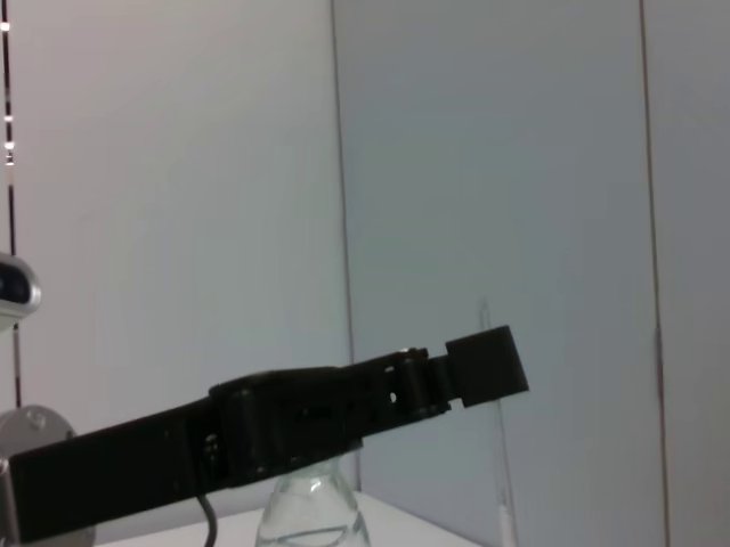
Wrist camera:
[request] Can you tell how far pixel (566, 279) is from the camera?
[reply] 54.4 centimetres
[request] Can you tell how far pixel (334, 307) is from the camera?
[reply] 81.5 centimetres
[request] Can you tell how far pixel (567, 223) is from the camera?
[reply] 54.2 centimetres
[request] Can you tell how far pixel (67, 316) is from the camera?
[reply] 68.9 centimetres
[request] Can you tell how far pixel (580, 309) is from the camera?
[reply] 53.4 centimetres
